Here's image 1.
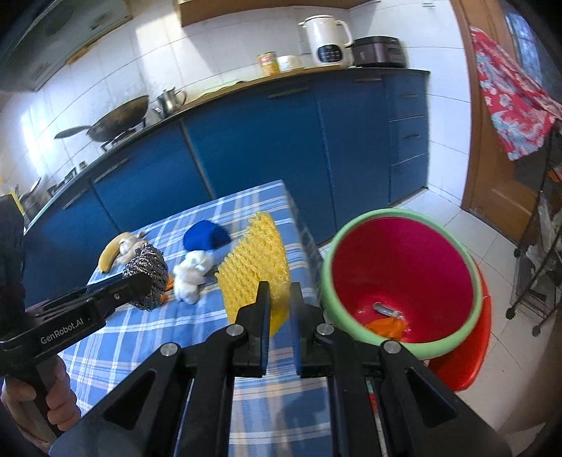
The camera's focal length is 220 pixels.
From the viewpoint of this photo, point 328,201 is 36.8 inches away.
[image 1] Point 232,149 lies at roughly 26.4 inches from the camera.
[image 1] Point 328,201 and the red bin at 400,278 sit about 23.2 inches from each other.
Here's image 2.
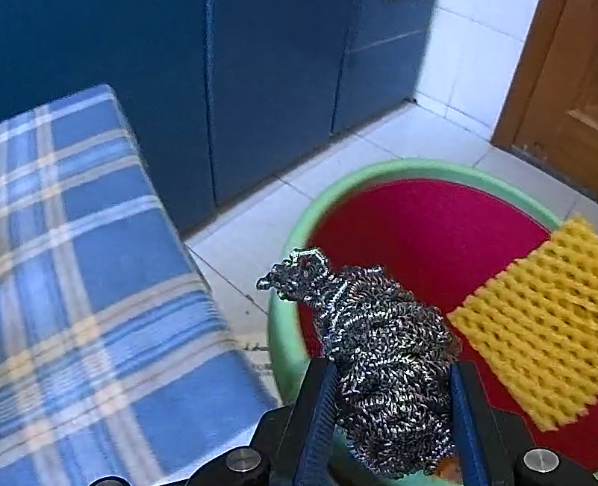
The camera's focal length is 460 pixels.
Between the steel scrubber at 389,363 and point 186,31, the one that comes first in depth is the steel scrubber at 389,363.
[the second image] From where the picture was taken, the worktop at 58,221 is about 9.8 inches away.
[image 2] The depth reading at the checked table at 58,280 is 8.6 inches.
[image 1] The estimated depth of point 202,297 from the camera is 10.9 inches.
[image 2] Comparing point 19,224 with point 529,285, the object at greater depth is point 19,224.
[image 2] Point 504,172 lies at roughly 47.1 inches from the camera.
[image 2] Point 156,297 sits 8.4 inches from the camera.
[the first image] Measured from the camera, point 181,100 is 32.1 inches away.
